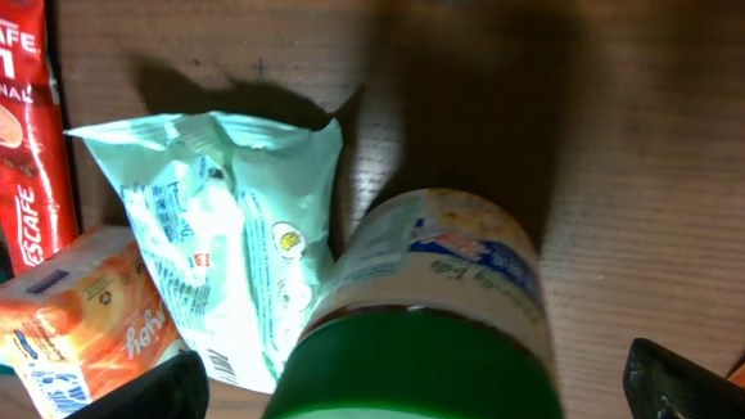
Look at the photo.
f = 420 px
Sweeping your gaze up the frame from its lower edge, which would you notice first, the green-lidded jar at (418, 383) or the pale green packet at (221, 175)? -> the green-lidded jar
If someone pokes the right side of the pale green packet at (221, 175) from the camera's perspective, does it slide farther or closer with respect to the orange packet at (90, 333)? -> closer
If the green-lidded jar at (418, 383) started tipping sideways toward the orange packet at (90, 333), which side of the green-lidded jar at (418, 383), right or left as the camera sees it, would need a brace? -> left
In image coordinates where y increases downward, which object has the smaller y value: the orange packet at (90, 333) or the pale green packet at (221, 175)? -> the pale green packet
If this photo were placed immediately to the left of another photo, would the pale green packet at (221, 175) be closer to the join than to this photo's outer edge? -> no
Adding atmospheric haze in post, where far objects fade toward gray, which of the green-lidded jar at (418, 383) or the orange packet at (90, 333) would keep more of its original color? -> the green-lidded jar
